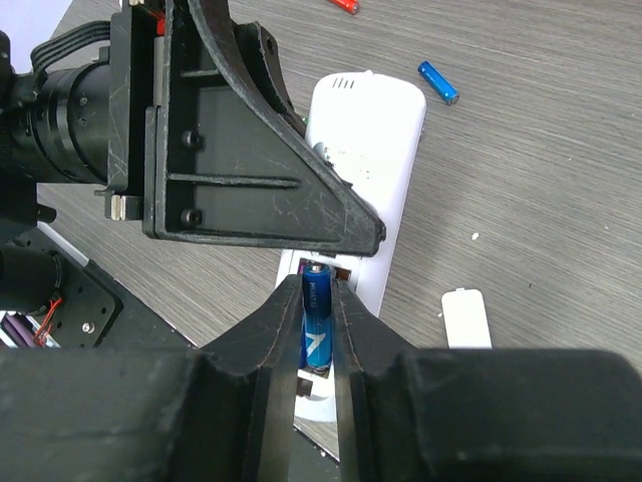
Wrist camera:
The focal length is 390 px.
From the lens, the blue battery at pixel (428, 72) is about 31.0 centimetres away.
The lateral offset of the blue battery at pixel (428, 72) from the gripper fingertips is 8.6 centimetres right.
